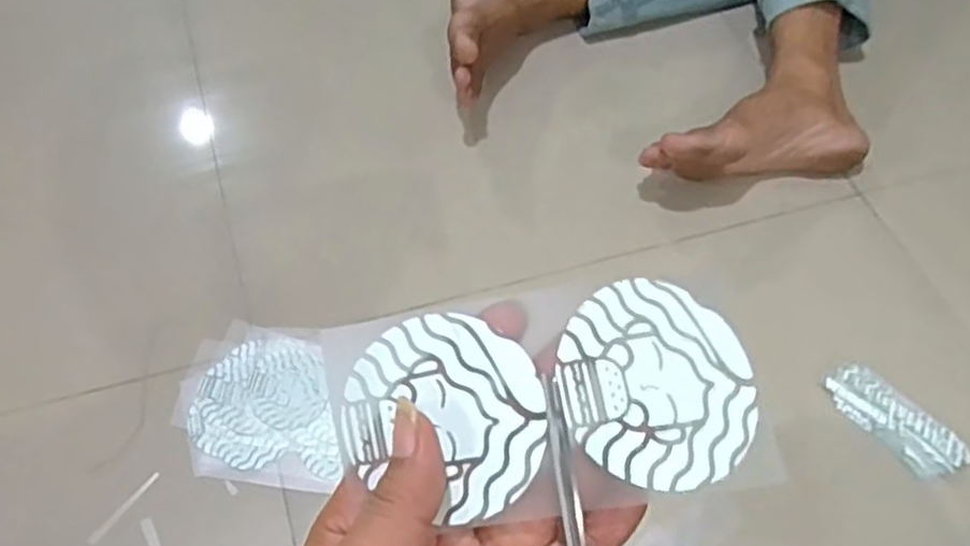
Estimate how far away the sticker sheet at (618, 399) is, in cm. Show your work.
Edges: (339, 442), (753, 370)
Actual span: about 13.8 cm
Span in pixels = sqrt((753 - 339)^2 + (442 - 370)^2) = 420 px
Focal length: about 770 px
Distance = focal length * actual span / span in pixels = 770 * 13.8 / 420 = 25.3 cm
